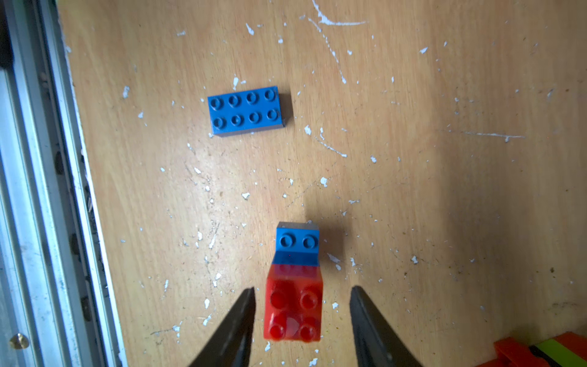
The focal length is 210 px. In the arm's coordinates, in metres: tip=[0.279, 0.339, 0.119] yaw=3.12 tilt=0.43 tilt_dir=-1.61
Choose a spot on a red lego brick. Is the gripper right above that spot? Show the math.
Red lego brick: at (294, 282)
Spot straight below the gripper: (298, 282)
Offset right in the image ≈ -0.002 m
Offset up in the image ≈ 0.000 m
Image right, in the arm's axes = (cos(yaw), sin(yaw)) = (cos(3.12), sin(3.12)) = (-1.000, 0.022)
Image up, in the arm's axes = (-sin(yaw), cos(yaw)) = (-0.022, -1.000)
Move = offset right × image right + offset up × image up = -0.002 × (-1.000, 0.022) + 0.000 × (-0.022, -1.000) = (0.002, 0.000) m
Target = tip + move = (0.279, 0.339) + (0.002, 0.000) = (0.281, 0.339) m
Length of the move = √(0.002² + 0.000²) = 0.002 m
Lined up (within 0.02 m)? 0.002 < 0.02, so yes
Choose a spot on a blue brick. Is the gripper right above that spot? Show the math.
Blue brick: at (243, 112)
Spot straight below the gripper: (298, 282)
Offset right in the image ≈ -0.048 m
Offset up in the image ≈ 0.103 m
Image right, in the arm's axes = (cos(yaw), sin(yaw)) = (cos(3.12), sin(3.12)) = (-1.000, 0.022)
Image up, in the arm's axes = (-sin(yaw), cos(yaw)) = (-0.022, -1.000)
Move = offset right × image right + offset up × image up = -0.048 × (-1.000, 0.022) + 0.103 × (-0.022, -1.000) = (0.046, -0.104) m
Target = tip + move = (0.279, 0.339) + (0.046, -0.104) = (0.325, 0.235) m
Length of the move = √(0.046² + (-0.104)²) = 0.114 m
Lined up (within 0.02 m)? 0.114 ≥ 0.02, so no
